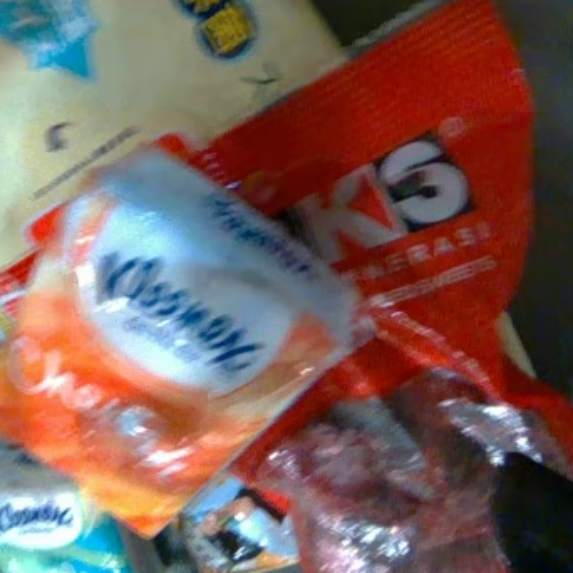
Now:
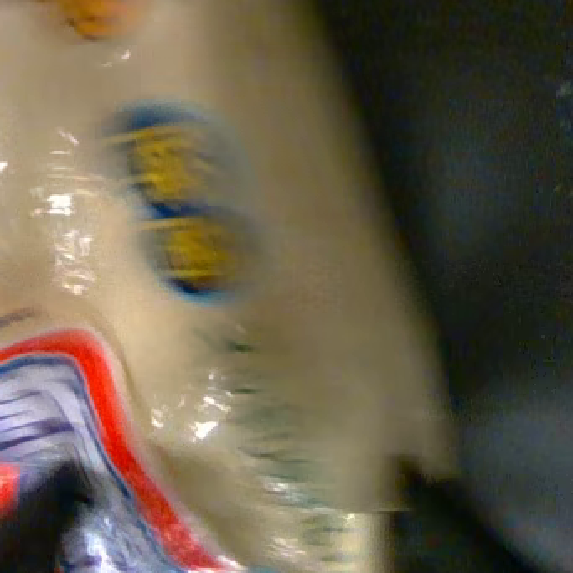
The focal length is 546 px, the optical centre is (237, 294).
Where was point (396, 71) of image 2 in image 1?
out of view
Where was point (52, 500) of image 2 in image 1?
on the gripper
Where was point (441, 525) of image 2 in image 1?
on the gripper
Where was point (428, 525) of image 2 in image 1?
on the gripper
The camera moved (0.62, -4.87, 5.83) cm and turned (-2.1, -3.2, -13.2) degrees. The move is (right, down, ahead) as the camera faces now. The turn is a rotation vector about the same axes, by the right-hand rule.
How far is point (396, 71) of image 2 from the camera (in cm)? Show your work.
Same point in image 1: out of view, so can't triangulate
Depth: about 7.7 cm
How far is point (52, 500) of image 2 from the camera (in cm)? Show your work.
Same point in image 1: it moves with the camera, so can't triangulate
Depth: about 8.9 cm
